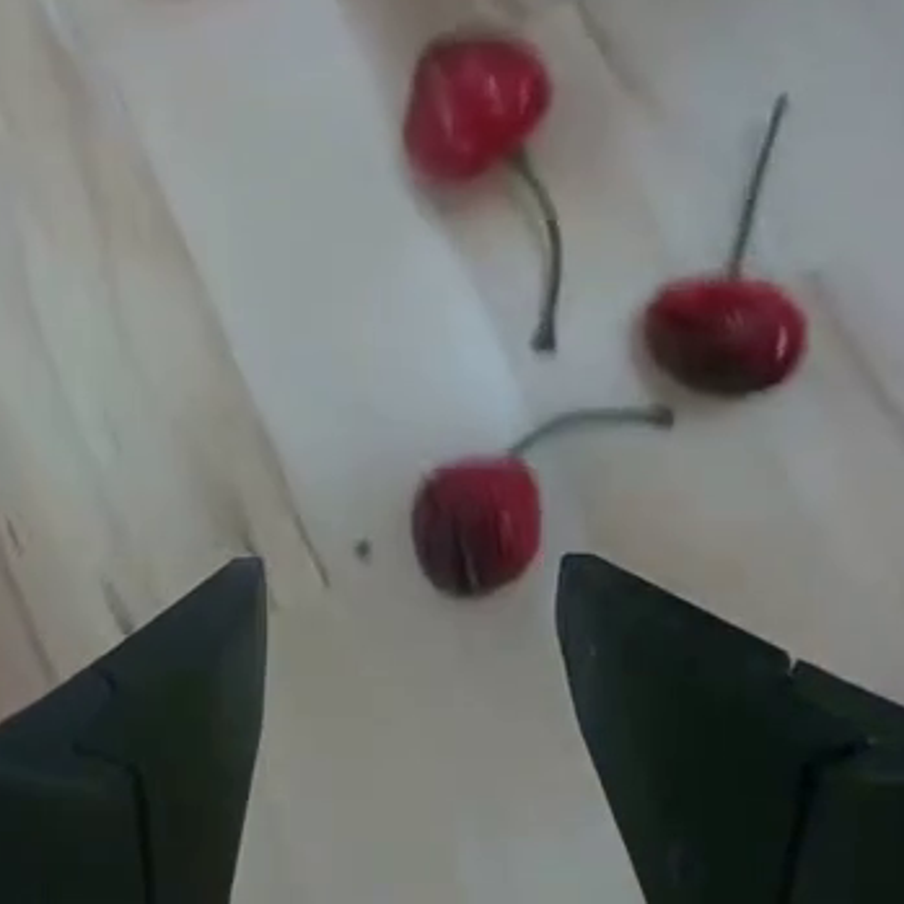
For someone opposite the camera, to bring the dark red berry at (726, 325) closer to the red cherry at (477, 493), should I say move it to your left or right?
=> right
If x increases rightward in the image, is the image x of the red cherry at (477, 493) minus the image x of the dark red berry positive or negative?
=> negative
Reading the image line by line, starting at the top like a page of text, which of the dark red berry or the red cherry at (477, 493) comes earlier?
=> the dark red berry
